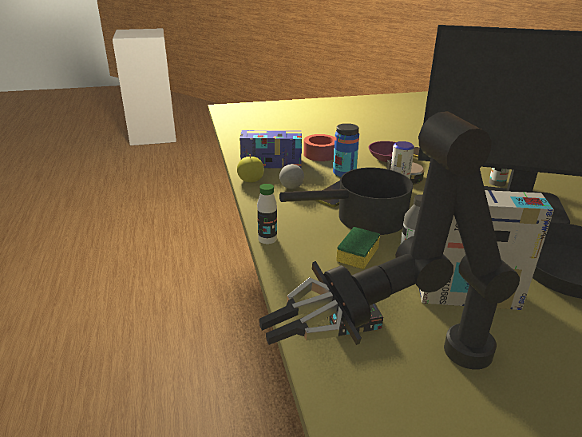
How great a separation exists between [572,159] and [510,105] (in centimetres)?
20.2

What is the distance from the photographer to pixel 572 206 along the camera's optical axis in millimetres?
1263

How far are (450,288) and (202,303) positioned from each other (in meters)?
1.462

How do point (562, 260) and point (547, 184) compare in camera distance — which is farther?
point (547, 184)

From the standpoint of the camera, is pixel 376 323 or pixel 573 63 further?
pixel 573 63

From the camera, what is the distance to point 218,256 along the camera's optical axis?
2481 mm

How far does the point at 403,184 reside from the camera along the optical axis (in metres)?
1.199

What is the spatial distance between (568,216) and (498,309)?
1.447 ft

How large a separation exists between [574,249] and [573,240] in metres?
0.023

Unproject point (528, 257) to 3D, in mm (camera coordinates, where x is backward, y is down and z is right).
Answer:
(-853, 68, 413)

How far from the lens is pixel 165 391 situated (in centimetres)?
175.2

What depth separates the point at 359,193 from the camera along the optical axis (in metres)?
1.259

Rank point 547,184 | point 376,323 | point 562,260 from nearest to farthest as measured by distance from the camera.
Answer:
point 376,323 → point 562,260 → point 547,184

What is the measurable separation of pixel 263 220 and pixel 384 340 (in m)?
0.379

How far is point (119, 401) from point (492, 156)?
1438 mm

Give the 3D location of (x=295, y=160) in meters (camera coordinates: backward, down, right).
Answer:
(-1.441, -0.168, 0.014)

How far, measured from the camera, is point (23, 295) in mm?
2202

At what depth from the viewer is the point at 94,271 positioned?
236.7 cm

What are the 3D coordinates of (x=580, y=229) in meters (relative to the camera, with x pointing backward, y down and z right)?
(-1.087, 0.025, 0.639)

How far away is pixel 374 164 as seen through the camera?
1484 millimetres

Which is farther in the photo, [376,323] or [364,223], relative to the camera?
[364,223]

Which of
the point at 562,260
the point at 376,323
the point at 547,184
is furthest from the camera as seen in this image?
the point at 547,184

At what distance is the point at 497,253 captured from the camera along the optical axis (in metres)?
0.691
